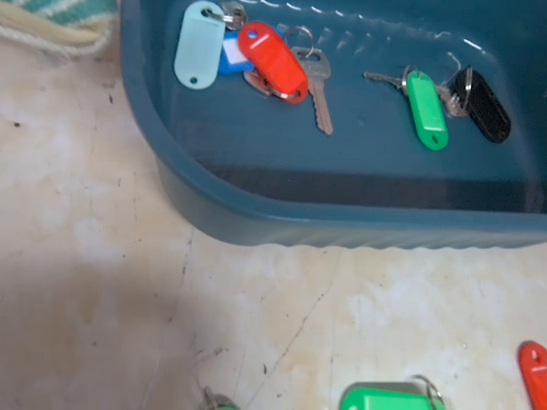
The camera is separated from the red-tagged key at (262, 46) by 18 cm.
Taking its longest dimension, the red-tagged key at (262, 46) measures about 5 cm.
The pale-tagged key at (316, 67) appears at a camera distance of 20 cm.
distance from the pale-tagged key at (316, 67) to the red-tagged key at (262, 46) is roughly 3 cm
